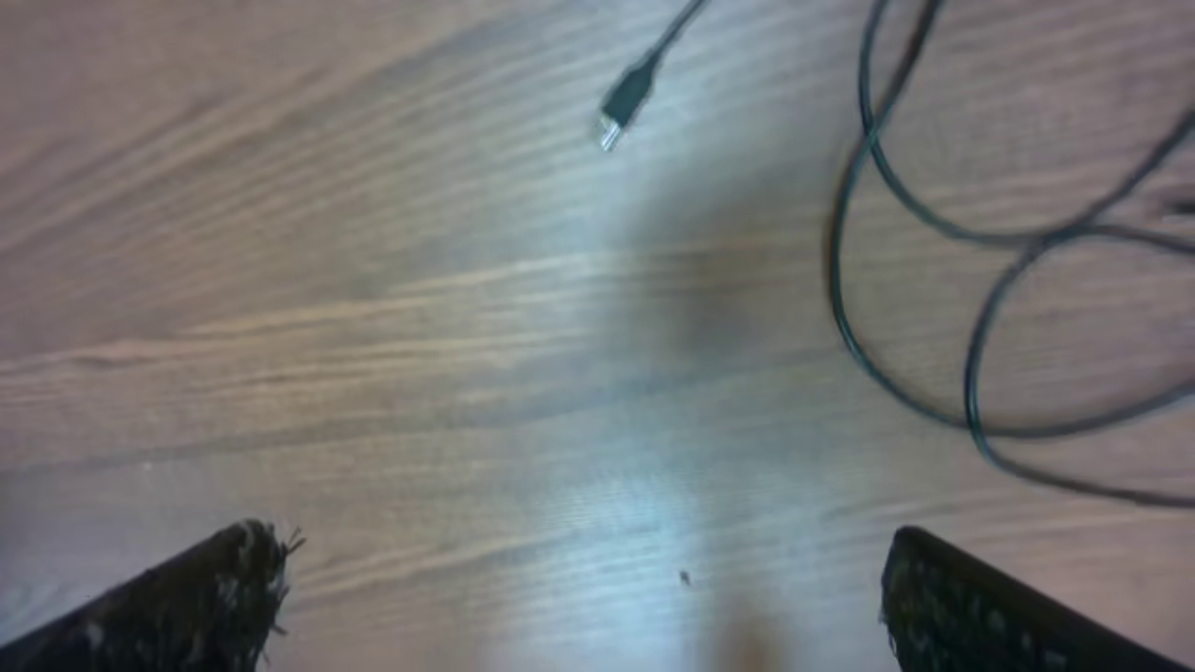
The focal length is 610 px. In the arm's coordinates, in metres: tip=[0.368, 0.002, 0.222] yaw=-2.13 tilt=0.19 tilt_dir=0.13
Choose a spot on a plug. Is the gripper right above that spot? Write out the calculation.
Plug: at (626, 98)
Spot straight below the gripper: (648, 277)
Error right in the image ≈ -0.013 m
Error up in the image ≈ 0.087 m
Image right, in the arm's axes = (cos(yaw), sin(yaw)) = (cos(-2.13), sin(-2.13)) = (-0.531, -0.848)
Image up, in the arm's axes = (-sin(yaw), cos(yaw)) = (0.848, -0.531)
Move = error right * image right + error up * image up = -0.013 * (-0.531, -0.848) + 0.087 * (0.848, -0.531) = (0.081, -0.035) m
Goal = tip + move = (0.368, 0.002) + (0.081, -0.035) = (0.449, -0.033) m
Distance to move = sqrt(0.081^2 + (-0.035)^2) = 0.088 m
Lined up (within 0.02 m)? 0.088 >= 0.02, so no
